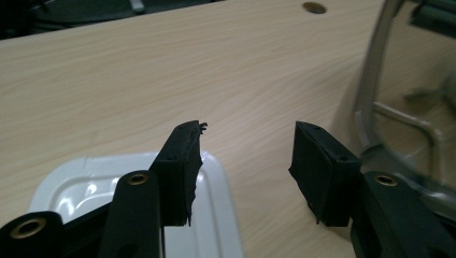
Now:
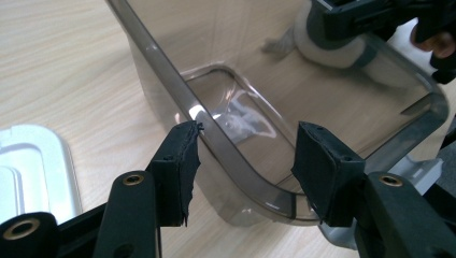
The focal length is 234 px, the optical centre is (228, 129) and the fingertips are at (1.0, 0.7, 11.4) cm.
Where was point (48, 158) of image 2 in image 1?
[215, 186]
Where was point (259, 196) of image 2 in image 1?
out of view
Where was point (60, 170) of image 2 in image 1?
[226, 200]
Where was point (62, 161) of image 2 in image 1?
[226, 191]
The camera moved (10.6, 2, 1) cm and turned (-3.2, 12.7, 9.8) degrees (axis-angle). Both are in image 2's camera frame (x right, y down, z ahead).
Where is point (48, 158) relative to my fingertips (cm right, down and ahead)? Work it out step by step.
In image 1: (215, 186)
Lens distortion: small
With the camera's turn undone = (215, 186) rotated by (3.2, -12.7, -9.8) degrees = (171, 180)
Parallax in x = 171 − 48 = 123 px
Pixels from centre = 171 − 228 = -57 px
Depth = (focal length × move right − pixels from centre × move ahead) ÷ parallax = (234 × 10.6 − (-57) × 1) ÷ 123 = (2480.4 − (-57)) ÷ 123 = 2537.4 ÷ 123 = 20.6 cm
Right of the camera = (x − centre x) × depth ÷ focal length = (48 − 228) × 20.6 ÷ 234 = -15.8 cm
Down from the camera = (y − centre y) × depth ÷ focal length = (158 − 129) × 20.6 ÷ 234 = 2.6 cm
Offset = (right, down, depth) − fingertips = (-15.8, 2.6, 20.6) − (1.0, 0.7, 11.4) = (-16.8, 1.9, 9.2) cm
Between the fingers? no
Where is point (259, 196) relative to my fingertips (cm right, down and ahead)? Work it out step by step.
In image 1: out of view, so can't triangulate
Estimated depth ≈ 9.4 cm
Right of the camera = (x − centre x) × depth ÷ focal length = (259 − 228) × 9.4 ÷ 234 = 1.2 cm
Down from the camera = (y − centre y) × depth ÷ focal length = (196 − 129) × 9.4 ÷ 234 = 2.7 cm
Offset = (right, down, depth) − fingertips = (1.2, 2.7, 9.4) − (1.0, 0.7, 11.4) = (0.2, 2.0, -2.0) cm
Between the fingers? maybe
